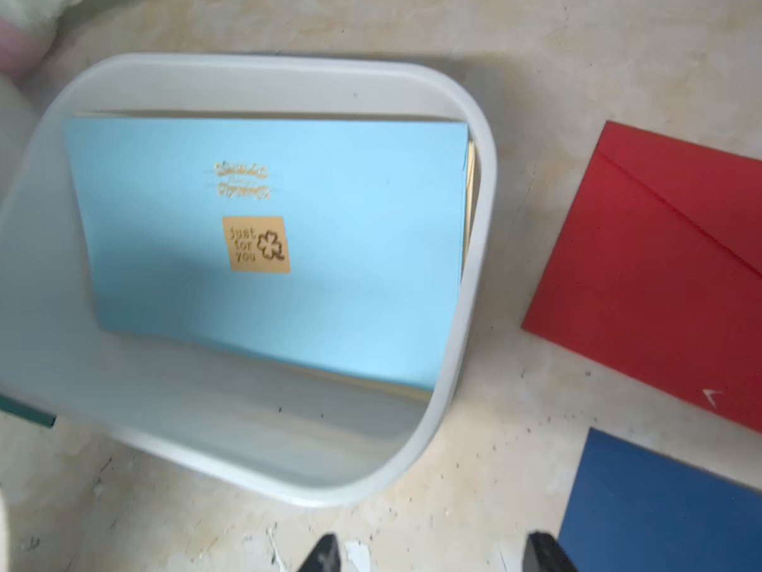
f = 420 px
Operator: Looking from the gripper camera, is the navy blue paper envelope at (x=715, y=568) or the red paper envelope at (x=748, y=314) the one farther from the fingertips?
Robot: The red paper envelope
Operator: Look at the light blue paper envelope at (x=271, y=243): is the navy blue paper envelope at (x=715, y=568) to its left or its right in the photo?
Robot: Right
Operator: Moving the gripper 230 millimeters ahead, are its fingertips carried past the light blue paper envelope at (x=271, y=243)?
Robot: Yes
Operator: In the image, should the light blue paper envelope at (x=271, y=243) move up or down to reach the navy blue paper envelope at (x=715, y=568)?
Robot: Down
